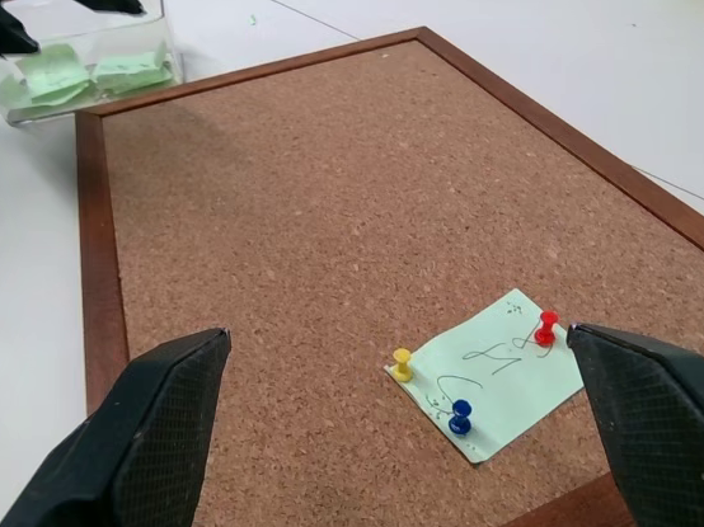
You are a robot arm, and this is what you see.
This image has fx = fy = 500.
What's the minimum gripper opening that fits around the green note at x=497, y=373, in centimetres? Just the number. 5.0
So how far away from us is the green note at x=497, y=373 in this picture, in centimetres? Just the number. 19.4
